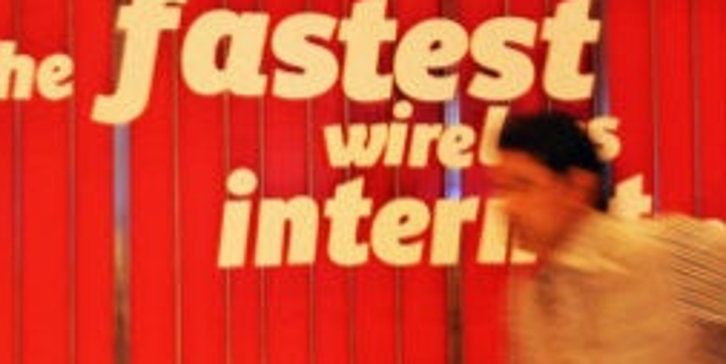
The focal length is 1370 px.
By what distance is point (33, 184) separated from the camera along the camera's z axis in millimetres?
3837

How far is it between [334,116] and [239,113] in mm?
267

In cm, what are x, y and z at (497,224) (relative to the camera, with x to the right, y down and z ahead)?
(39, 12, 390)

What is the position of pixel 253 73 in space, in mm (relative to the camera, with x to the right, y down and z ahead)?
(-305, -304, 3872)

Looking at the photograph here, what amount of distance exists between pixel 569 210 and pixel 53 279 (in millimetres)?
1983

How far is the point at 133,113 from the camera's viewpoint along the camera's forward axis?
151 inches

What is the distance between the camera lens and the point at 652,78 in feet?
13.0

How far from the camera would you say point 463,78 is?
154 inches

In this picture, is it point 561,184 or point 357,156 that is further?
point 357,156

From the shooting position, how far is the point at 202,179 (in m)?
3.87

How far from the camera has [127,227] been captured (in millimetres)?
3839

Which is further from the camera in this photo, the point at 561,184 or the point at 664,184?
the point at 664,184

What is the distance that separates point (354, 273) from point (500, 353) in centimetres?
48

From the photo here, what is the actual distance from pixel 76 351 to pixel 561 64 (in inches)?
62.5

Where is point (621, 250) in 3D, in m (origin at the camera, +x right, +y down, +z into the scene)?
(0.42, 0.11, 2.21)

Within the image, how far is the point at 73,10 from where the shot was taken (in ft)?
12.8

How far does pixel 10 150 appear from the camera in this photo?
12.6 feet

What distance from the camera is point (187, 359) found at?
3838mm

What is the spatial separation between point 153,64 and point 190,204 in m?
0.40

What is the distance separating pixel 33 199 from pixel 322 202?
0.80 meters

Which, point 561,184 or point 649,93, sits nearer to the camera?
point 561,184
